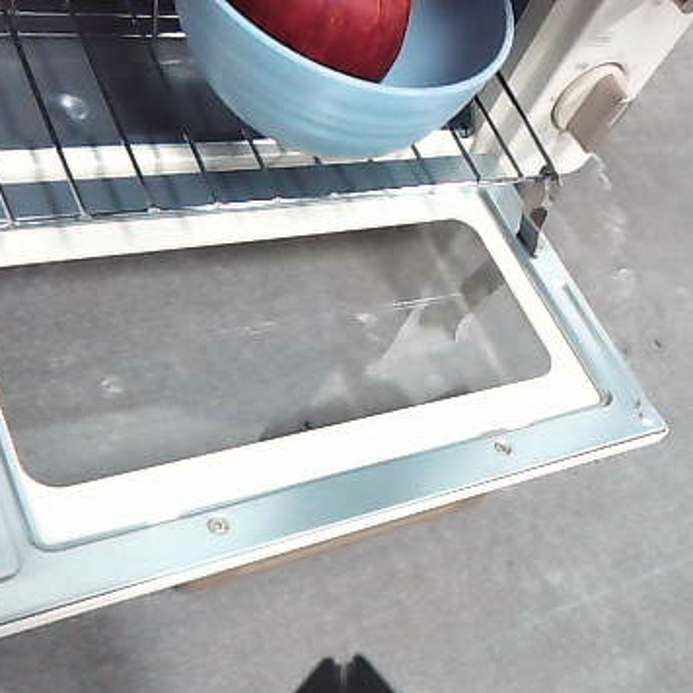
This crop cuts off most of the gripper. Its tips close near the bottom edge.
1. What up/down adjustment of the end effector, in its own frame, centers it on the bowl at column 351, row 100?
up by 82 millimeters
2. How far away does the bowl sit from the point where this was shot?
292 millimeters
